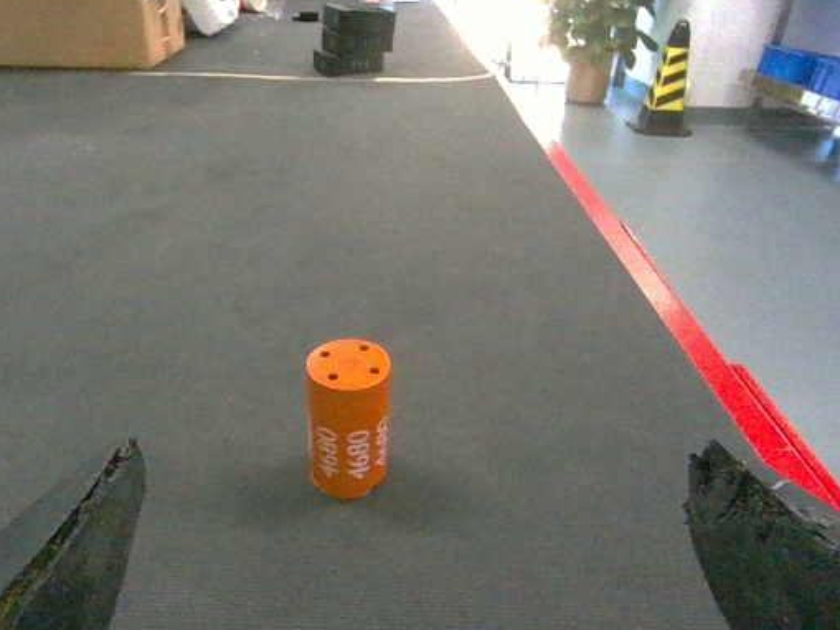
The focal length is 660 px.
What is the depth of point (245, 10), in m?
2.33
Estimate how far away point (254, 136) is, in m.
1.00
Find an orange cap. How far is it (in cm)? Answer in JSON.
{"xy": [349, 421], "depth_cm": 34.3}
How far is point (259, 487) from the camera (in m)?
0.38
